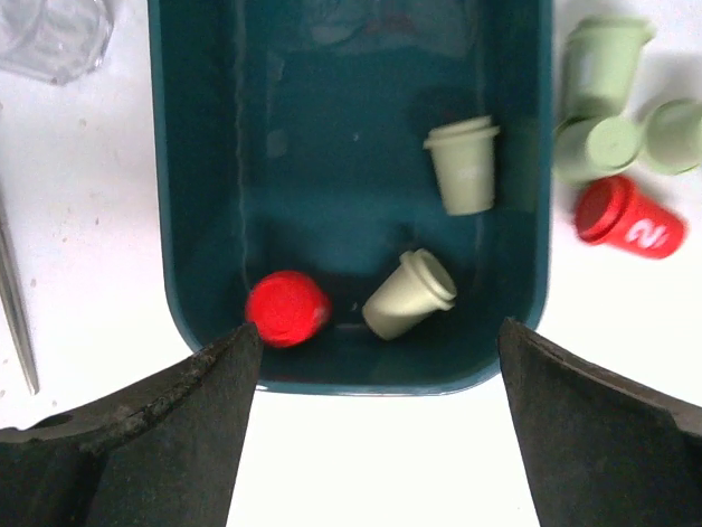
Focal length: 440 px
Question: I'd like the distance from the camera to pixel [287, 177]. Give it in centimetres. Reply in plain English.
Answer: Maybe 24.7 cm.

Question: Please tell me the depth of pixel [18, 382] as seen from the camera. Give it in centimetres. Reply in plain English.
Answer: Pixel [18, 382] sits about 28.5 cm away.

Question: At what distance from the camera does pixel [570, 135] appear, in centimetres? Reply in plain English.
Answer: 20.9 cm or so.

